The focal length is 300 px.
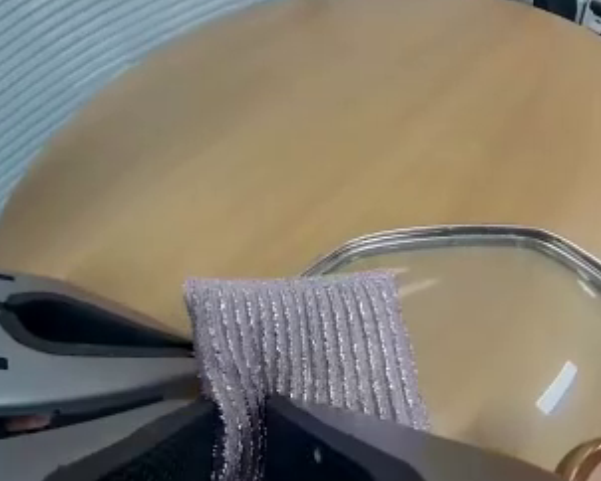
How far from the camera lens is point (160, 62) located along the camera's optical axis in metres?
0.444

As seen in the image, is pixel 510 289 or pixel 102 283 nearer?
pixel 510 289

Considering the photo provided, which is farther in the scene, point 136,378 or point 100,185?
point 100,185

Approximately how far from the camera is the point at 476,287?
163 millimetres

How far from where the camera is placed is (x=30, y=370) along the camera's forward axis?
0.061 metres

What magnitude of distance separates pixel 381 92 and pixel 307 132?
9.3 cm

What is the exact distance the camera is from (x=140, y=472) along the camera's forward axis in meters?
0.056

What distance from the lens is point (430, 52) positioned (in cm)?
32.8

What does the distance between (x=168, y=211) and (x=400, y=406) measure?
0.673 ft

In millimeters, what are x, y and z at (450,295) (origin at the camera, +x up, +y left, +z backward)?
(-29, -84, -162)

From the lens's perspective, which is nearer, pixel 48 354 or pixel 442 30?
pixel 48 354

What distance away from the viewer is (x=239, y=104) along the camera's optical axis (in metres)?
0.304

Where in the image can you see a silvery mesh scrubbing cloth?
(309,334)

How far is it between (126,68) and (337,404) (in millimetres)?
640

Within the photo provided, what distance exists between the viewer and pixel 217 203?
0.221 metres

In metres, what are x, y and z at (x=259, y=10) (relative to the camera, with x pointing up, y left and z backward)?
(0.474, 0.065, -0.533)

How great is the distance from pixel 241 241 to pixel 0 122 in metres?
0.593

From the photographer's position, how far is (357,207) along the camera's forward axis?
0.667 ft
